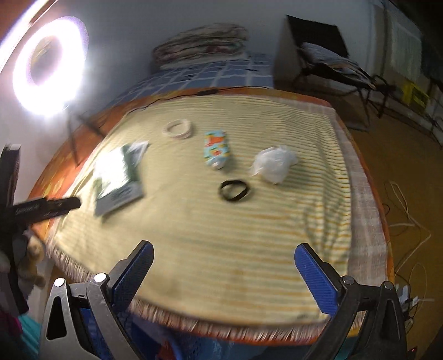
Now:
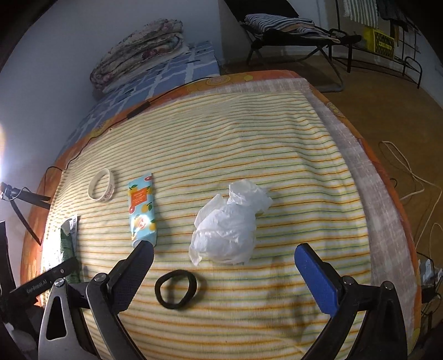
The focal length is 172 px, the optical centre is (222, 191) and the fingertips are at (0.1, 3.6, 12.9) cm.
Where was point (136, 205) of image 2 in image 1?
[213, 143]
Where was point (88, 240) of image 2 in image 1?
[157, 158]
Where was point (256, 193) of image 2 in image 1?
[292, 151]
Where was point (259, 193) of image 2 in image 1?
[292, 154]
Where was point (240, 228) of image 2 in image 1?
[283, 160]
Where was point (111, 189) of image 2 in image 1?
[189, 132]
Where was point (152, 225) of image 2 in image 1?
[225, 154]
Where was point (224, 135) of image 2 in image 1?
[275, 125]
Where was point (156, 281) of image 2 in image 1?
[221, 183]
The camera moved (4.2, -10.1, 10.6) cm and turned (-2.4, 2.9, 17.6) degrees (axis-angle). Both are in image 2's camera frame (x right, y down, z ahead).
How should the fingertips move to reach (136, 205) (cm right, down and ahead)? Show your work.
Match in image 1: (213, 143)
Lens distortion: small
With the camera's turn undone = (213, 143) rotated by (2.4, -2.9, -17.6) degrees = (189, 141)
Disparity in y = 141 - 205 = -64 px
Pixels from centre = 141 - 191 = -50 px
Depth = (focal length × move down - pixels from centre × move ahead) / disparity = (172 × (-10.1) - (-50) × 10.6) / (-64) = (-1737.2 - (-530)) / (-64) = -1207.2 / (-64) = 18.9 cm
Right of the camera ≈ -10.4 cm
Down from the camera ≈ 1.7 cm
From the fingertips = (right, down, depth) - fingertips = (-10.4, 1.7, 18.9) - (0.1, 3.6, 12.9) = (-10.5, -1.9, 6.0) cm
Would the fingertips close on that exact spot? no
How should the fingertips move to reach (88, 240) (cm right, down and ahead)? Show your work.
Match in image 1: (157, 158)
Lens distortion: too large to triangulate
Depth ≈ 18.3 cm
Right of the camera ≈ -19.2 cm
Down from the camera ≈ 6.9 cm
From the fingertips = (right, down, depth) - fingertips = (-19.2, 6.9, 18.3) - (0.1, 3.6, 12.9) = (-19.3, 3.3, 5.4) cm
Would the fingertips close on that exact spot? no
